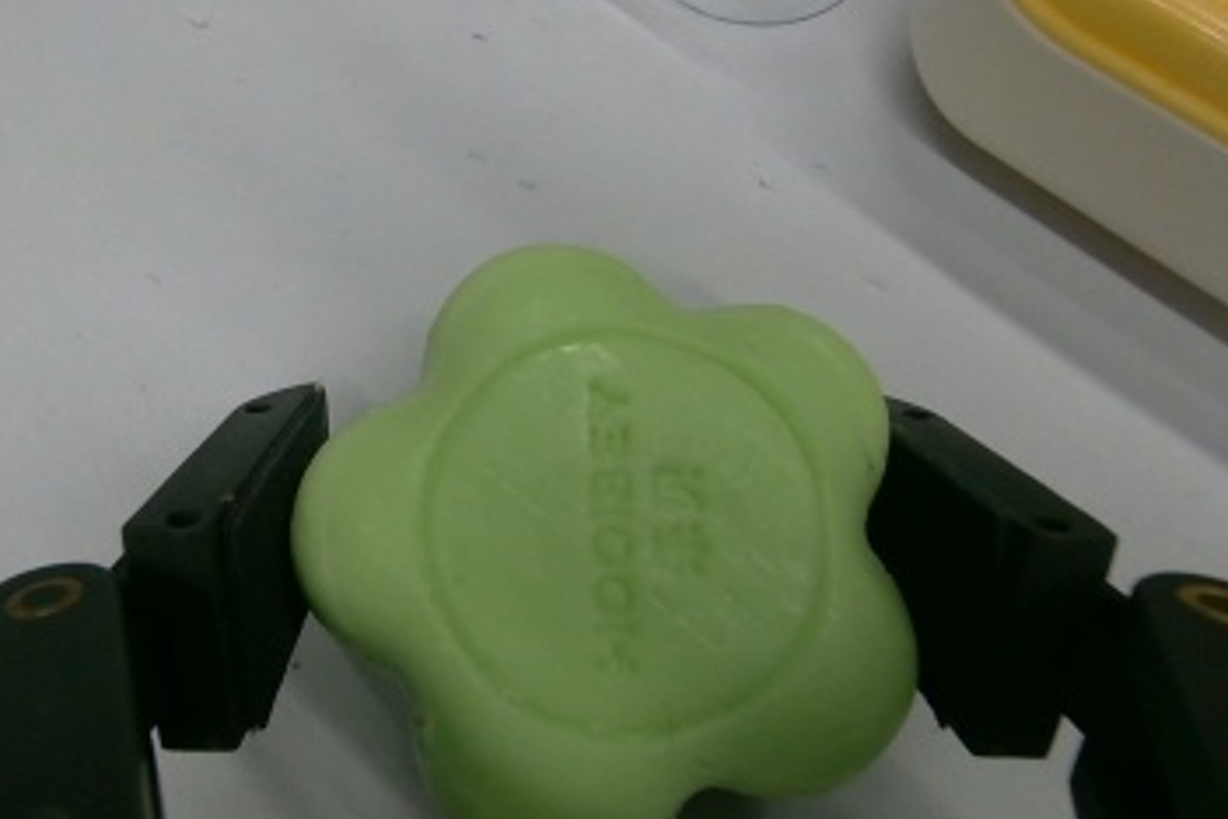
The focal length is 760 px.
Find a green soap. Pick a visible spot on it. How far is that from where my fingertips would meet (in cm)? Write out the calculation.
Where the fingertips would meet: at (569, 453), depth ≈ 11.2 cm
Green soap: at (579, 523), depth ≈ 6.3 cm
Forward = object depth - fingertip depth = 6.3 - 11.2 = -4.9 cm
Right of the fingertips ≈ -0.3 cm
Down from the fingertips ≈ 0.3 cm
Total distance = √(forward² + right² + down²) = √((-4.9)² + (-0.3)² + 0.3²) = 4.9 cm
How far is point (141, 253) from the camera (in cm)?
11.8
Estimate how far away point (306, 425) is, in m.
0.084
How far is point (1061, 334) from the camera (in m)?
0.115
